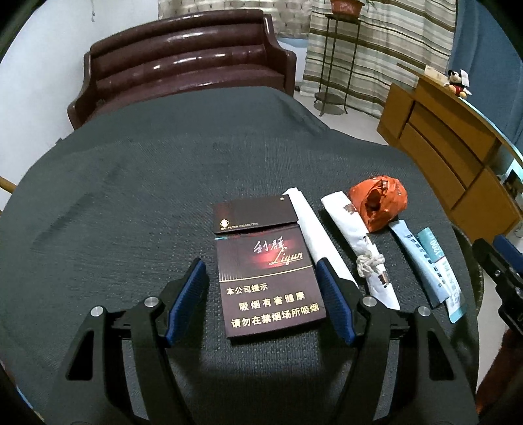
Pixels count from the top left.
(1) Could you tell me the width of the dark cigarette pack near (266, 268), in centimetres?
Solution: It measures about 5.4 cm.
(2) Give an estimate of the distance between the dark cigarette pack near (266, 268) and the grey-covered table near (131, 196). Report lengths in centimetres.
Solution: Estimated: 15.2 cm.
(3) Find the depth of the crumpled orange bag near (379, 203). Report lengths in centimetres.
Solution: The depth is 13.6 cm.
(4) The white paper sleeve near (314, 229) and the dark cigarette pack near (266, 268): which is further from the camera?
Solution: Probably the white paper sleeve.
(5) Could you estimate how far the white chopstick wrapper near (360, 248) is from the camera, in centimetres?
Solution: About 12.6 cm from the camera.
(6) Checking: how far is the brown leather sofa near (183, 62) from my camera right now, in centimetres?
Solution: Depth: 133.0 cm.
